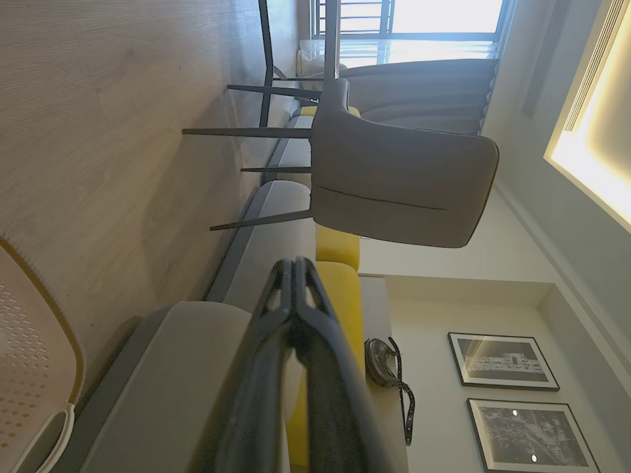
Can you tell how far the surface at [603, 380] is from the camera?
226.3cm, roughly.
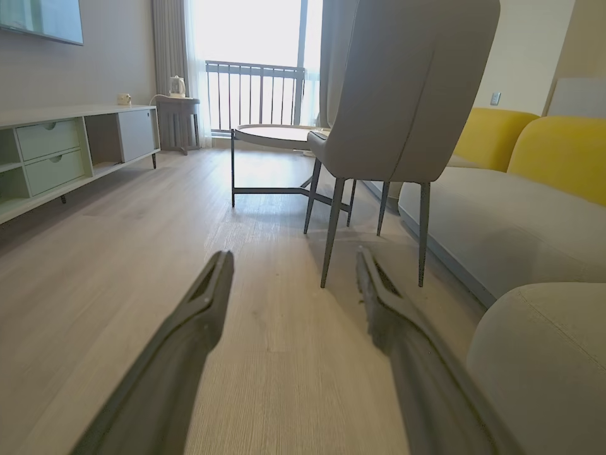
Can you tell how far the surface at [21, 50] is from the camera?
165.5cm, roughly.
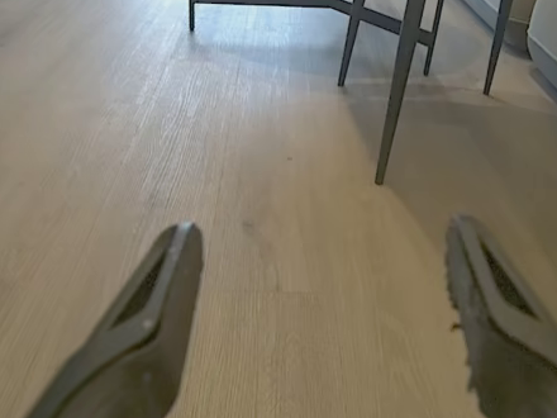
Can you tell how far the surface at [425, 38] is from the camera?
169.6cm, roughly.
